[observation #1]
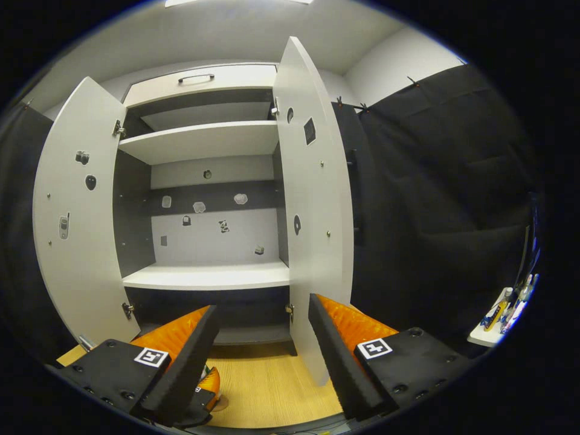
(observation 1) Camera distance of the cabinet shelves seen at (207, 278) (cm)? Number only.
53.7
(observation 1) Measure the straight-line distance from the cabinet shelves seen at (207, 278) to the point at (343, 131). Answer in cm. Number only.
120.2
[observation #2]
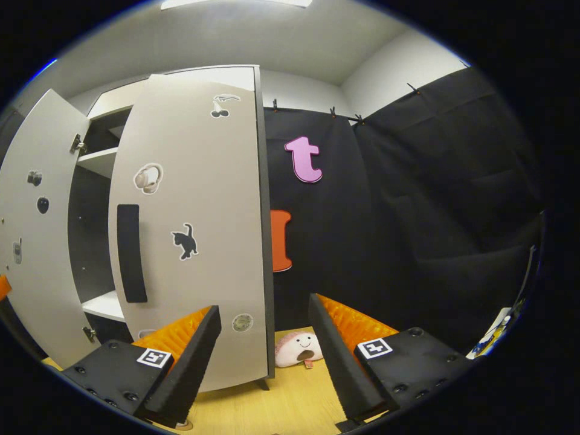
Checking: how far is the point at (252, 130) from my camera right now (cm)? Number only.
36.7
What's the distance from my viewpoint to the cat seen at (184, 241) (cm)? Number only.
29.1
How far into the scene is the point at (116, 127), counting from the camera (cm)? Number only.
38.5
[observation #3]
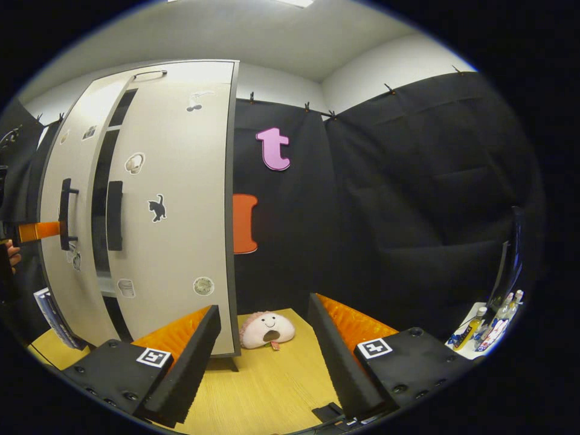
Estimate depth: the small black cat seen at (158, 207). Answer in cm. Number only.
32.0
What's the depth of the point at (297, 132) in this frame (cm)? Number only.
111.3
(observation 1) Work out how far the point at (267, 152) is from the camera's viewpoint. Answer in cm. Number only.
77.4
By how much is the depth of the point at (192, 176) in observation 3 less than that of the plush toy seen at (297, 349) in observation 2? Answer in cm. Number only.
27.0
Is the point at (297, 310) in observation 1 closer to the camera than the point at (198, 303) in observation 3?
Nope
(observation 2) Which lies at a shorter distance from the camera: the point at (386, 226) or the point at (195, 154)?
point at (195, 154)
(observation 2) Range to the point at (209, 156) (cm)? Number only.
32.2
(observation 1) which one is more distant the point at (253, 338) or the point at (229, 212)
point at (229, 212)
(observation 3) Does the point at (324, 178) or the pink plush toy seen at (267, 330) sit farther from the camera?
point at (324, 178)
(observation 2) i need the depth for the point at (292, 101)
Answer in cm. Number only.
134.3
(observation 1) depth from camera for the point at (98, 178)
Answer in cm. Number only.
30.5
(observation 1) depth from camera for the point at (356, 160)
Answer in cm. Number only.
113.4
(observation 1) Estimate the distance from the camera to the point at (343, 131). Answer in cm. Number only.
112.3
